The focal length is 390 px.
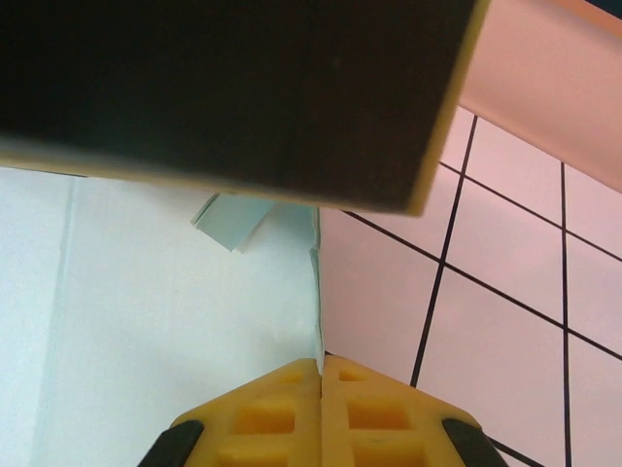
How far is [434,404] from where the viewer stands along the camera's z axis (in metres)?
0.067

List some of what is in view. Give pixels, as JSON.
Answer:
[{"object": "dark blurred slab", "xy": [224, 88]}]

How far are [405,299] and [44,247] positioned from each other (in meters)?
0.201

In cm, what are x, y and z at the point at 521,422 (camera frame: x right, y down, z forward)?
(12.3, 10.8, 22.2)

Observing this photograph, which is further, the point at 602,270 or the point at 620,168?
the point at 620,168

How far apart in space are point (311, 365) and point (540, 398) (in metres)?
0.217

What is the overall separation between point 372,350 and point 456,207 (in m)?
0.147

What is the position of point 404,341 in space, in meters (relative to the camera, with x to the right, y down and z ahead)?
(0.056, 0.062, 0.228)

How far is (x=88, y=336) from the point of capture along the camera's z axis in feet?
0.572

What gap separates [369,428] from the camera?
7.2cm

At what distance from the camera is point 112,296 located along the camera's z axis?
185 mm

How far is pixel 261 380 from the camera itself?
0.258ft

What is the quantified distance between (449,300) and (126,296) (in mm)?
195

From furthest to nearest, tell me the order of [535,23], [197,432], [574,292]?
[535,23] > [574,292] > [197,432]

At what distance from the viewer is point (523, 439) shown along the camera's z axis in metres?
0.217

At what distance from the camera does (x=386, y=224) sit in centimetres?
27.4

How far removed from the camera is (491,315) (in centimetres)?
25.7

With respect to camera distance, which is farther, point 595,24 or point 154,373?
point 595,24
